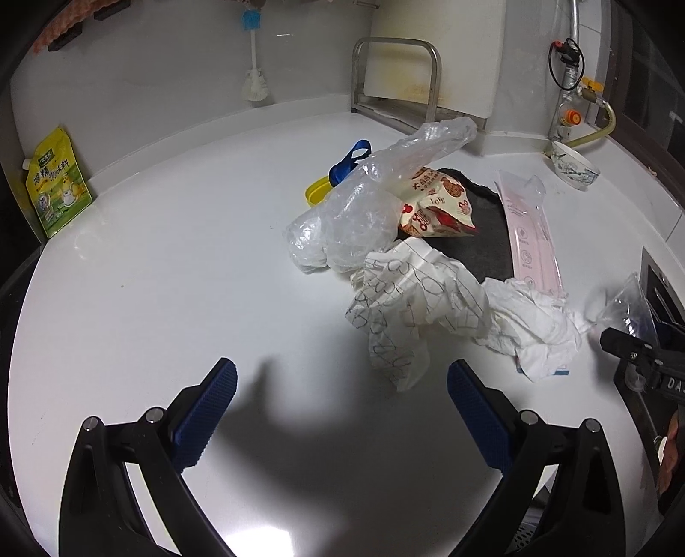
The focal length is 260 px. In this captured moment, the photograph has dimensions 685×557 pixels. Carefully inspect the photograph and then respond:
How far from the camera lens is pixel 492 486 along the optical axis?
9.4cm

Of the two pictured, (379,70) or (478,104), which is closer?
(478,104)

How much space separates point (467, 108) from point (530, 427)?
0.357 meters

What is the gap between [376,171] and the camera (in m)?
0.122

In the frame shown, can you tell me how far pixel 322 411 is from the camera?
127 mm

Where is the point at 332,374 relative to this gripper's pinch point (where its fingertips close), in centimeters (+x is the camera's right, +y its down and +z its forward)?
(-0.5, 1.3, 0.9)

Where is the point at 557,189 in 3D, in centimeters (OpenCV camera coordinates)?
(36.6, -16.8, 31.1)

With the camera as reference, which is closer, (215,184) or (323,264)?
(323,264)

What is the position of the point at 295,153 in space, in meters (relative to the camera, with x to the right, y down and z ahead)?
(-0.063, -0.179, 0.314)

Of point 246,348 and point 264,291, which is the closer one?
point 246,348

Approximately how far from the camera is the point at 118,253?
20.2 cm

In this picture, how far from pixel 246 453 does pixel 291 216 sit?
0.189 m

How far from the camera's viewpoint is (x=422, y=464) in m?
0.108

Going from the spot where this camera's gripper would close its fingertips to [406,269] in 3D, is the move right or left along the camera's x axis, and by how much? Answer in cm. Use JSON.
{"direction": "right", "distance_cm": 3.3}

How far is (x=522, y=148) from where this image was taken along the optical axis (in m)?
0.381

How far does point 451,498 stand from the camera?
94 mm

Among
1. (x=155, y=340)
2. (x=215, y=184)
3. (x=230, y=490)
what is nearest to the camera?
(x=230, y=490)

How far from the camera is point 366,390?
0.134 m

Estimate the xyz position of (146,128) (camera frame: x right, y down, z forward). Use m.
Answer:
(-0.332, -0.270, 0.288)

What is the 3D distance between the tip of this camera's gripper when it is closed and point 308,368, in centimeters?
2.4

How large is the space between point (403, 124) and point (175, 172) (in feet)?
1.193

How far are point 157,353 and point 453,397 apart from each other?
0.583 feet

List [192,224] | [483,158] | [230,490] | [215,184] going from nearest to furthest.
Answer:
[230,490] < [192,224] < [215,184] < [483,158]

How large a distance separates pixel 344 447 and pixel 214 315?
0.116 metres

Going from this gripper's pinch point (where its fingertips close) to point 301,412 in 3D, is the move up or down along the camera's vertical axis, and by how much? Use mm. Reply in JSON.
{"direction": "down", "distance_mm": 31}

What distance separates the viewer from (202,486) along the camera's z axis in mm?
94
